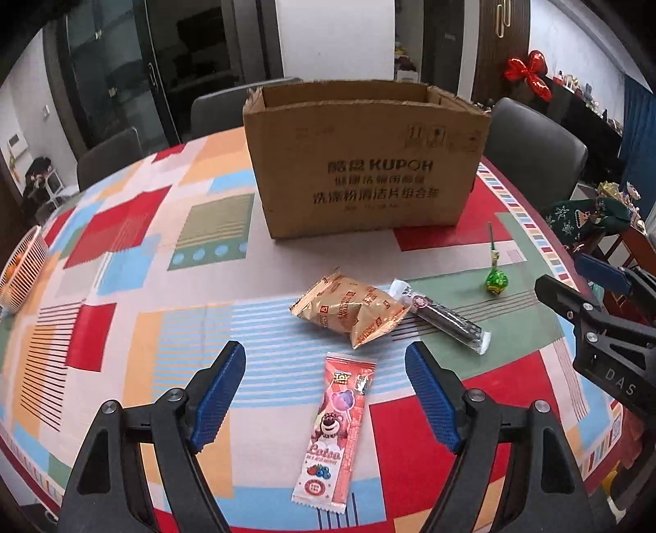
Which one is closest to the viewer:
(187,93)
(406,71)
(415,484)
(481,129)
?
(415,484)

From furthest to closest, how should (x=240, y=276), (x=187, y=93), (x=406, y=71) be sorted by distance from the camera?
(x=406, y=71), (x=187, y=93), (x=240, y=276)

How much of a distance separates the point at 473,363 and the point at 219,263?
0.280 meters

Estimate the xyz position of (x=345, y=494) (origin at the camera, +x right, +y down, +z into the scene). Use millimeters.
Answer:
(14, 152, 129)

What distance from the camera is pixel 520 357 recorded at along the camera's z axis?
181mm

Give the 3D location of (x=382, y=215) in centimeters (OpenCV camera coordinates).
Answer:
(6.2, -6.9, 26.3)

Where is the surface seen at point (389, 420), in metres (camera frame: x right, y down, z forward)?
(0.049, 0.108, 0.167)

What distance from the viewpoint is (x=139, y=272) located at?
271 millimetres

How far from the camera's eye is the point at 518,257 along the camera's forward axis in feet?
0.831

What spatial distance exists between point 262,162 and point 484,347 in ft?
0.828

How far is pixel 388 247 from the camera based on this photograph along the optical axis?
26.9 cm

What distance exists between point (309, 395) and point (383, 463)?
0.081 m

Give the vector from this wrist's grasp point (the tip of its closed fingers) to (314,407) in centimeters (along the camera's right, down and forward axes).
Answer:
(-0.8, 6.5, 4.7)

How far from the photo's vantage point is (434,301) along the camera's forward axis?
0.227 meters

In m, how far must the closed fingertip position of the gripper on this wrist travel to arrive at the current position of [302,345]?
0.084

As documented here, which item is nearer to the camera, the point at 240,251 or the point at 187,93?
the point at 240,251

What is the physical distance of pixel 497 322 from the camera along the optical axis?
8.11 inches

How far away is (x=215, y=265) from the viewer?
268 mm

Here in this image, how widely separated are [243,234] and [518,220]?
398 millimetres

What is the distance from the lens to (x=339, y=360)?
0.628 feet

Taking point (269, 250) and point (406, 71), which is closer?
point (269, 250)

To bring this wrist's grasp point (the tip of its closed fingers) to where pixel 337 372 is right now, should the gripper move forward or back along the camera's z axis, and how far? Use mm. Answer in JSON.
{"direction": "forward", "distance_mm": 53}

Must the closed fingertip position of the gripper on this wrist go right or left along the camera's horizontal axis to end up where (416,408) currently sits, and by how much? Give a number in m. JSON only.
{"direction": "right", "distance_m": 0.072}

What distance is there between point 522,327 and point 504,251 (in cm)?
10.7

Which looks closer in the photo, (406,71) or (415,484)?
(415,484)

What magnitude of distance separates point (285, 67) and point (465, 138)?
1.265 m

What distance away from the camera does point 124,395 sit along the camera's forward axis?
0.574 feet
